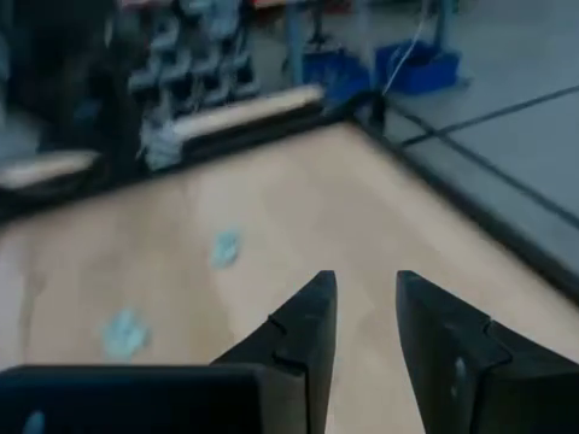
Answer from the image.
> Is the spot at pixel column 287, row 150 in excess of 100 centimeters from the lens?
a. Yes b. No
b. No
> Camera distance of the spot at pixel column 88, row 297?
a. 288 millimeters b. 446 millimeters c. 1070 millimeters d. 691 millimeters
b. 446 millimeters
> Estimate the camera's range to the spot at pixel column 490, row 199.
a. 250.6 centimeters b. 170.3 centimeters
b. 170.3 centimeters
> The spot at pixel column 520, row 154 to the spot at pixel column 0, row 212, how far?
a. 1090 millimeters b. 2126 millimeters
b. 2126 millimeters
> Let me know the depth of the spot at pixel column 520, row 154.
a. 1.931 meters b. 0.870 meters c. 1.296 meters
a. 1.931 meters
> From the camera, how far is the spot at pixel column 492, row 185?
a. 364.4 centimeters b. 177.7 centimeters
b. 177.7 centimeters
